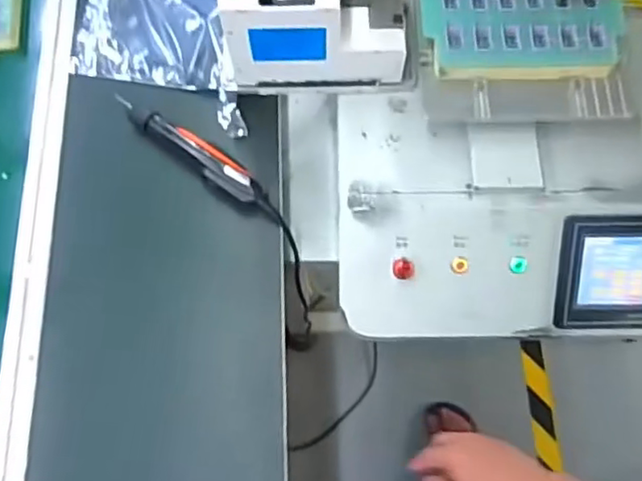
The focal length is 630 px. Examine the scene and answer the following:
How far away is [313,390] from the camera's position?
1439mm

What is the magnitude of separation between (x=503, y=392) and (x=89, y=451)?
950 mm

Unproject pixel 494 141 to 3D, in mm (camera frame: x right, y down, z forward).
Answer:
(208, -118, 754)

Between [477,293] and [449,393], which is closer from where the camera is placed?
[477,293]

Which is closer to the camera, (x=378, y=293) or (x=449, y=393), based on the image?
(x=378, y=293)

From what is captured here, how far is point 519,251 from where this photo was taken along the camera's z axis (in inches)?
29.59

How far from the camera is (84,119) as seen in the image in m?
0.856

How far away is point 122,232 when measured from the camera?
0.810 metres

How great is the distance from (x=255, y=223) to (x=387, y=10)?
0.303m

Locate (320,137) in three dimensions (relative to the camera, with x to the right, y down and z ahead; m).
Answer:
(-0.001, -0.153, 0.932)

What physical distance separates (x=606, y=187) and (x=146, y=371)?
1.975 feet

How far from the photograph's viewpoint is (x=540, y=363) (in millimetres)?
1465

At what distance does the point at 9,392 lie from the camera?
2.461 feet

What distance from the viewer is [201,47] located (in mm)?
877

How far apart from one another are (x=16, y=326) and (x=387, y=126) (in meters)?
0.520

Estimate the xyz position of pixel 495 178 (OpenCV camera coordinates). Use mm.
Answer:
(204, -72, 736)

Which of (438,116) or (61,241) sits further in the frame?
(61,241)

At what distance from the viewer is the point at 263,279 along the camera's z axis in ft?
2.583

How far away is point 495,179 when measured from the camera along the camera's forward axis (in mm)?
736

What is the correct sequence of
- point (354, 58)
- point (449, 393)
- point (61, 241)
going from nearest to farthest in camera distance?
point (354, 58)
point (61, 241)
point (449, 393)

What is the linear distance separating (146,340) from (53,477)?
18.8 cm

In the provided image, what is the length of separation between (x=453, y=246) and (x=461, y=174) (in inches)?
3.42

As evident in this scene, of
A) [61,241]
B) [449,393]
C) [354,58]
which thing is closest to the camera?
[354,58]
